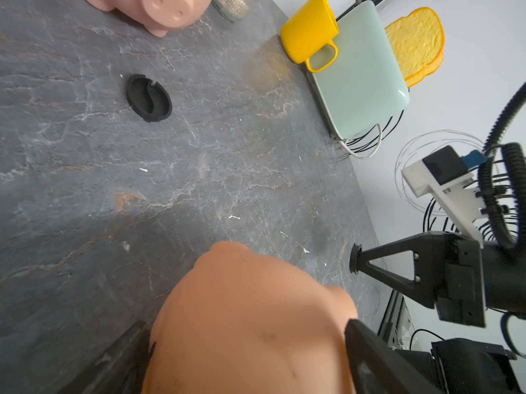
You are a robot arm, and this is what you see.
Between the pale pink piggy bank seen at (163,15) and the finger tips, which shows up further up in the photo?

The pale pink piggy bank seen at (163,15).

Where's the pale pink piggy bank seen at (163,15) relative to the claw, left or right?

Left.

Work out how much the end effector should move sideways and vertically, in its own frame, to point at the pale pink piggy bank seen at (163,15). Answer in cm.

5.9 cm to the left; 12.7 cm up.

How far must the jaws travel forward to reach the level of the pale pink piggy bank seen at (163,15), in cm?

13.5 cm.

